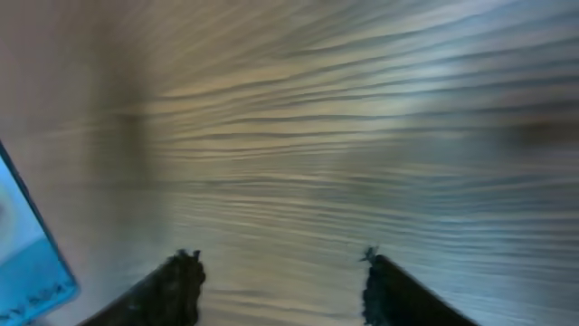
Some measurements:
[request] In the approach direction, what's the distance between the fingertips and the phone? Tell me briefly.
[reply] The phone: 0.071 metres.
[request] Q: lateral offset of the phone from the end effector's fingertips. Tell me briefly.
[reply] 0.167 metres left to line up with the phone.
